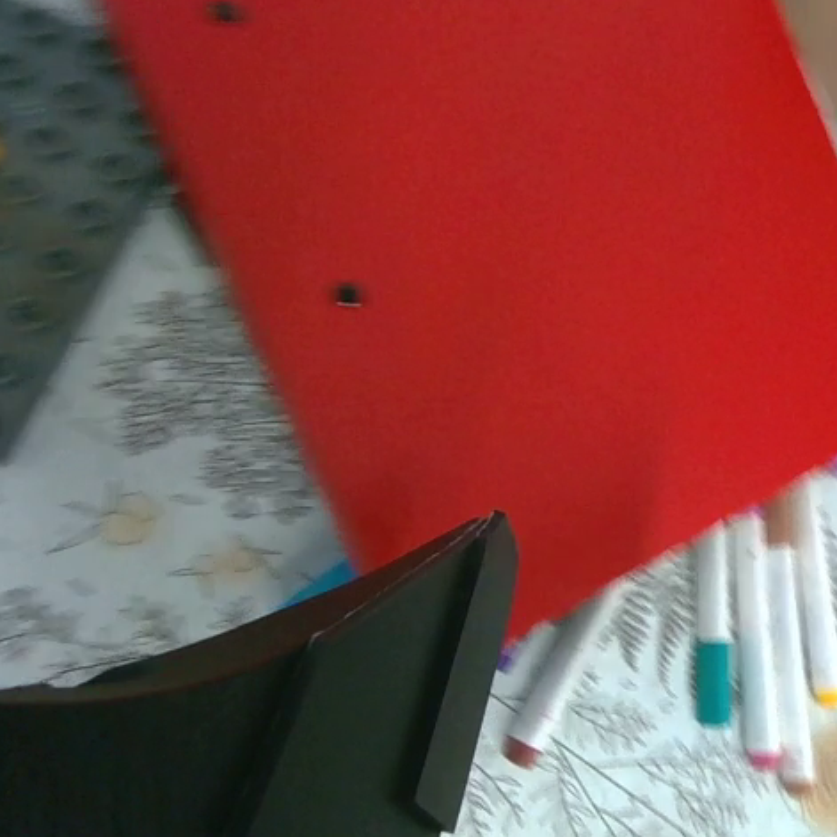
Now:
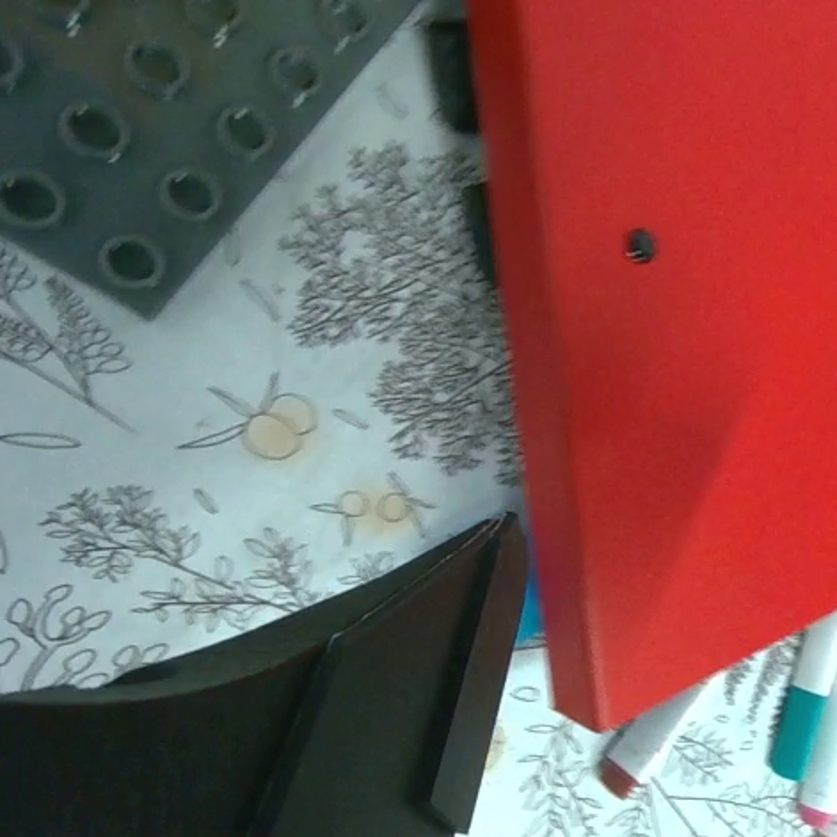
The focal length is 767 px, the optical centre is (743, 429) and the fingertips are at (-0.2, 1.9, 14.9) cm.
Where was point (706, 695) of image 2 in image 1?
[602, 662]
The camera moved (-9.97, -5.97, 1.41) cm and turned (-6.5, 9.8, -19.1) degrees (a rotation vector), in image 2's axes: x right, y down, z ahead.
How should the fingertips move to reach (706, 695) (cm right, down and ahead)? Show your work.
In image 1: (602, 662)
Lens distortion: small
Without the rotation = (602, 662) rotated by (6.5, -9.8, 19.1) degrees = (410, 499)
Shift in x = 410 − 706 = -296 px
Pixels from centre = 410 − 743 = -333 px
Depth = (focal length × move right − pixels from centre × move ahead) ÷ shift = (767 × (-9.97) − (-333) × 1.41) ÷ (-296) = (-7646.99 − (-469.53)) ÷ (-296) = -7177.46 ÷ (-296) = 24.2 cm
Right of the camera = (x − centre x) × depth ÷ focal length = (706 − 743) × 24.2 ÷ 767 = -1.2 cm
Down from the camera = (y − centre y) × depth ÷ focal length = (695 − 429) × 24.2 ÷ 767 = 8.4 cm
From the fingertips = (right, down, depth) − fingertips = (-1.2, 8.4, 24.2) − (-0.2, 1.9, 14.9) = (-1.0, 6.5, 9.3) cm
Would the fingertips close on that exact spot? no
